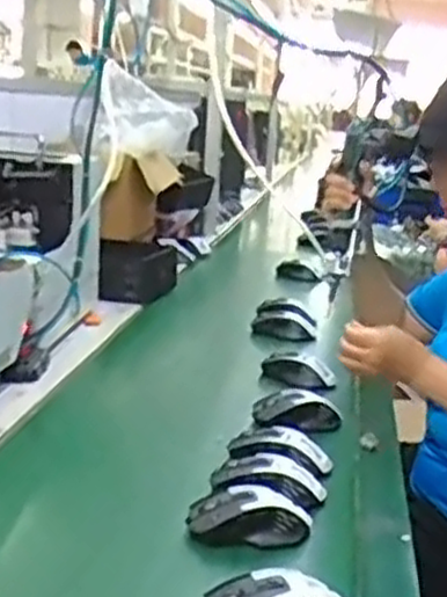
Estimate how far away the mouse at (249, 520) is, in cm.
81.3
